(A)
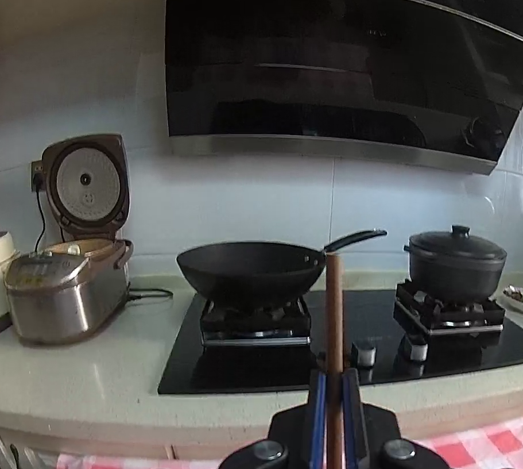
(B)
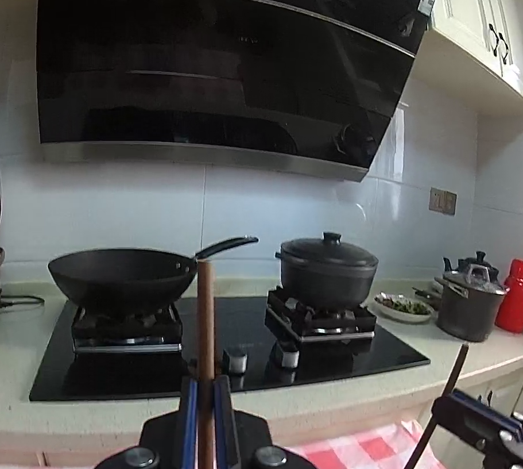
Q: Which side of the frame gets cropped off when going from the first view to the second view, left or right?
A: Left.
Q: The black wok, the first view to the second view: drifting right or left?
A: Left.
